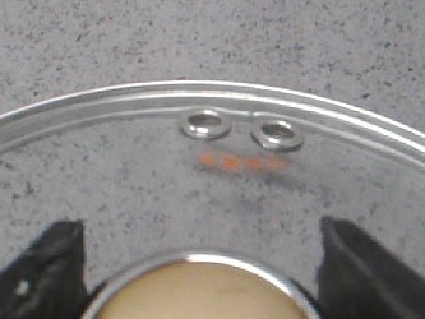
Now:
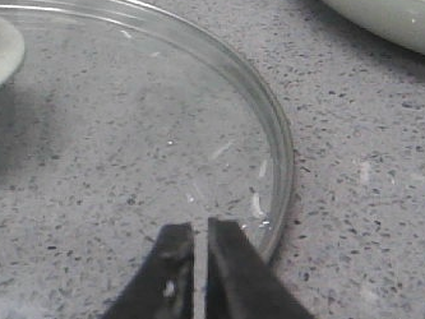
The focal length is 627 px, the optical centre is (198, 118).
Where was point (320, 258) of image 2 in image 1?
out of view
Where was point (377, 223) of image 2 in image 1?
out of view
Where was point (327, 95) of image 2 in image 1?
out of view
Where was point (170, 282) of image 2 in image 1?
on the gripper
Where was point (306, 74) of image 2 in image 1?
out of view
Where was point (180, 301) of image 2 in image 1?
on the gripper
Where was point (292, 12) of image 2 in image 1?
out of view
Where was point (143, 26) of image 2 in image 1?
out of view
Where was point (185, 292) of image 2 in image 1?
on the gripper
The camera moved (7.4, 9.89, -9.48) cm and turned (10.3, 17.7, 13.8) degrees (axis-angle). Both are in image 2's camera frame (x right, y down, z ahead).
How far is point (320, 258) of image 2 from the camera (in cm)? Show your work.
In image 1: out of view, so can't triangulate
Depth by eye ≈ 18.6 cm
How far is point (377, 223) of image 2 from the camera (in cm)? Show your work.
In image 1: out of view, so can't triangulate
Depth by eye ≈ 19.9 cm
